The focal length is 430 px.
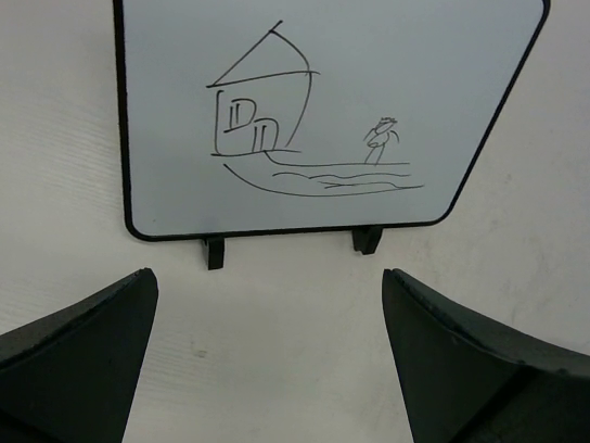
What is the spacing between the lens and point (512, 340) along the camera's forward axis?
0.277 feet

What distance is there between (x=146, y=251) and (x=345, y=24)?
22.6cm

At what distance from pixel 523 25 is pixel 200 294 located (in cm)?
32.6

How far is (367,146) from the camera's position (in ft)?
1.11

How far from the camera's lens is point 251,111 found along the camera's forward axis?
11.41 inches

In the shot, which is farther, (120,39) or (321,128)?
(321,128)

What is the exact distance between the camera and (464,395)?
8.2 cm

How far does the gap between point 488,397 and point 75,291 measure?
326mm

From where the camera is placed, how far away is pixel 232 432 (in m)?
0.37

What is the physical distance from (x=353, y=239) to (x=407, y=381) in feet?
0.97

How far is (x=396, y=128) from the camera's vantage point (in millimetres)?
338

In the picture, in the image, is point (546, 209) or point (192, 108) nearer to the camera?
point (192, 108)

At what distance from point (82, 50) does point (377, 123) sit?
0.782 feet

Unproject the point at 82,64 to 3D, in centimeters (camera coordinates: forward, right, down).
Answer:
(33.2, -16.7, -12.4)

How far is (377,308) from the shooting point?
0.42 meters

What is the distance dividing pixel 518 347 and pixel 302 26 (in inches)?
9.43

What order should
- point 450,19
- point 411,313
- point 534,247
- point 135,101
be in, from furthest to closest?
point 534,247, point 450,19, point 135,101, point 411,313

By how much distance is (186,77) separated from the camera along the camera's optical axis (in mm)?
262

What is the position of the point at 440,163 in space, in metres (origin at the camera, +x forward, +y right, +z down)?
(0.375, 0.127, -0.050)

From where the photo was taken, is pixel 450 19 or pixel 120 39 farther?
pixel 450 19

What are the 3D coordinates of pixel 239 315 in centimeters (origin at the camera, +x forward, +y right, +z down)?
(37.3, -4.9, 8.3)

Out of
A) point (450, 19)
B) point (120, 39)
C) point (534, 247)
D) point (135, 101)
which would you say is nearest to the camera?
point (120, 39)

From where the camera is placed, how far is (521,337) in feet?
0.29
